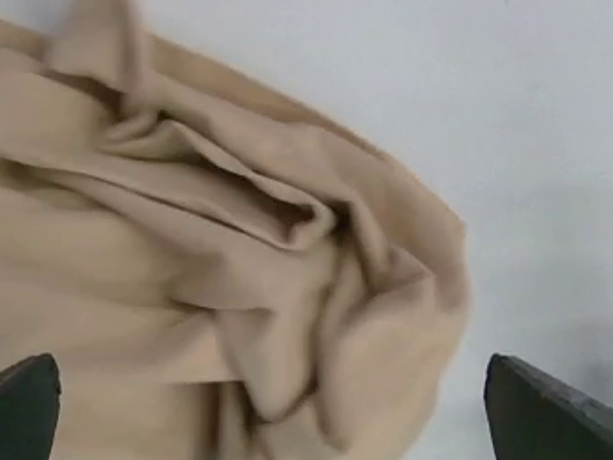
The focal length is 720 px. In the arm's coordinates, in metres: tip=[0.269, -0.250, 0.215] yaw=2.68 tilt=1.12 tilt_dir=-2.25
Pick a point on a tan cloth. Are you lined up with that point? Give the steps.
Tan cloth: at (239, 282)
Going straight down, the gripper lands at: (105, 401)
Error right in the picture ≈ 0.040 m
Error up in the picture ≈ 0.045 m
Picture right, in the arm's axes = (cos(yaw), sin(yaw)) = (cos(2.68), sin(2.68)) = (-0.895, 0.445)
Picture up, in the arm's axes = (-sin(yaw), cos(yaw)) = (-0.445, -0.895)
Move = error right · picture right + error up · picture up = 0.040 · (-0.895, 0.445) + 0.045 · (-0.445, -0.895) = (-0.056, -0.022) m
New position = tip + move = (0.269, -0.250) + (-0.056, -0.022) = (0.213, -0.272) m
Distance to move = √((-0.056)² + (-0.022)²) = 0.060 m
Lined up (within 0.02 m)? 0.060 ≥ 0.02, so no
